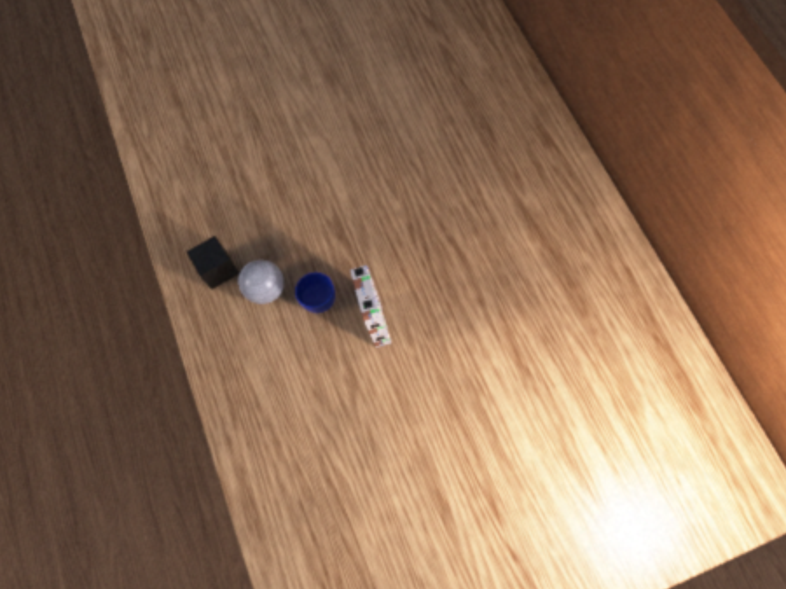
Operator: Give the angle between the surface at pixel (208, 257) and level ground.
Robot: roughly 1°
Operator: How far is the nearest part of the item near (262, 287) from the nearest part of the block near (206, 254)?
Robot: roughly 2.3 centimeters
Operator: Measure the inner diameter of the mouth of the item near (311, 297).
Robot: roughly 5.5 centimeters
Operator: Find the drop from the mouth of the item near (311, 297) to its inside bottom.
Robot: roughly 2.7 centimeters
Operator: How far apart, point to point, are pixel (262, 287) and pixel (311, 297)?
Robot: roughly 8.1 centimeters
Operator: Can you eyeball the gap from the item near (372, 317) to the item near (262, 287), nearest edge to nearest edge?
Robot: roughly 12.1 centimeters
